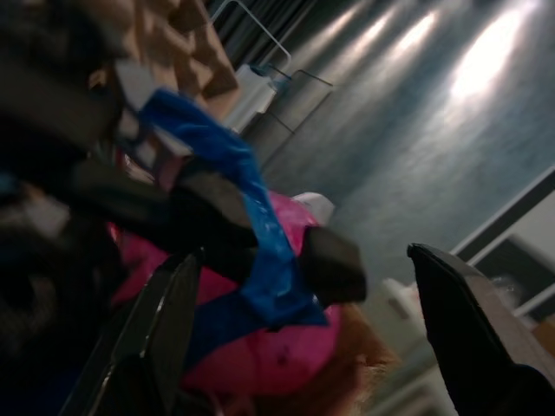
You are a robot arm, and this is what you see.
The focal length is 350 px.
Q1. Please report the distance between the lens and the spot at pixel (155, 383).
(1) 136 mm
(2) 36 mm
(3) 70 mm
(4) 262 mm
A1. 3

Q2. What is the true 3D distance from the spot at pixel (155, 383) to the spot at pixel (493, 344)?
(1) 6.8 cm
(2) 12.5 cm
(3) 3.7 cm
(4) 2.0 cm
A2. 1

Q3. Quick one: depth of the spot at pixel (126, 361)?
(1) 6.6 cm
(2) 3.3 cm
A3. 1

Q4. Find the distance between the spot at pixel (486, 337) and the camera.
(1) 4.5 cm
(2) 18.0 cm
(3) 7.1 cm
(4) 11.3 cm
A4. 3

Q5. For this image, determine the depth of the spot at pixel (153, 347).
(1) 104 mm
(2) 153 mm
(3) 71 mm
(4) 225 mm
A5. 3

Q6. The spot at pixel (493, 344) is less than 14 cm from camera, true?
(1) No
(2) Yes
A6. 2

